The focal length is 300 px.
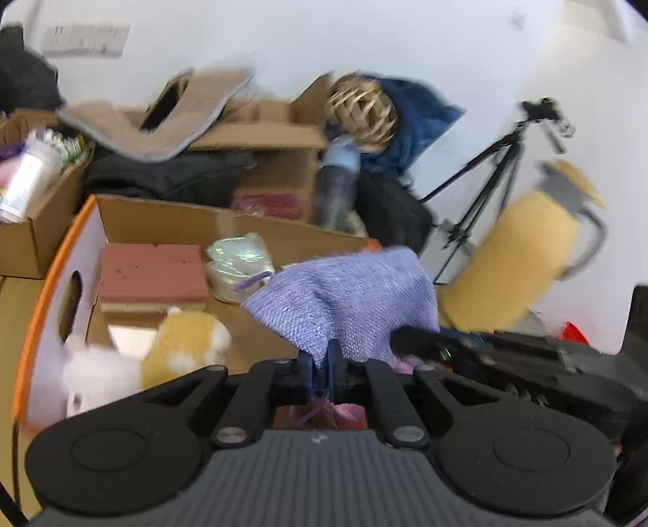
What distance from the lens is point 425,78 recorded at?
78.2 cm

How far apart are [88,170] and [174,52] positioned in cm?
47.4

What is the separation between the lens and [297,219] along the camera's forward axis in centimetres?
48.9

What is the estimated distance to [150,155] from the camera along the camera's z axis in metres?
0.295

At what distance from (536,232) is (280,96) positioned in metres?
0.683

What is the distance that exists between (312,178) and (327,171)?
31 millimetres

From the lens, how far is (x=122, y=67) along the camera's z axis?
1.592 ft

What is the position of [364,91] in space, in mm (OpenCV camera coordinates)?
(107, -447, 647)

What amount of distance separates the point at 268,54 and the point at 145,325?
0.710 metres

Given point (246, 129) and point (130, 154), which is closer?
point (130, 154)

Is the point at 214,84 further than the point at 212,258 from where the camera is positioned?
Yes

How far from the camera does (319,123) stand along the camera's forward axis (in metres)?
0.479

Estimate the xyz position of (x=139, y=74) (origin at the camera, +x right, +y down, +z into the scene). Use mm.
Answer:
(-443, -483, 520)

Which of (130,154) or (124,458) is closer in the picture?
(124,458)

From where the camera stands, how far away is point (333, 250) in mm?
357

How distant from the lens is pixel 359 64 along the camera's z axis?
0.699m

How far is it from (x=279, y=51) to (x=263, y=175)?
0.437 metres

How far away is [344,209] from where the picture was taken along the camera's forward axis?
0.497 meters

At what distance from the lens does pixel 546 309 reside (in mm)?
1596

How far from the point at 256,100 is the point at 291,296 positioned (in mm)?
648

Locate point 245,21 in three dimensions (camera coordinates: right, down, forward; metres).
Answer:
(-0.183, -0.609, 0.527)

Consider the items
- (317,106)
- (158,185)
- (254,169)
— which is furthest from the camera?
(317,106)

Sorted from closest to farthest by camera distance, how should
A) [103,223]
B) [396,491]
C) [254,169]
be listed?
[396,491]
[103,223]
[254,169]
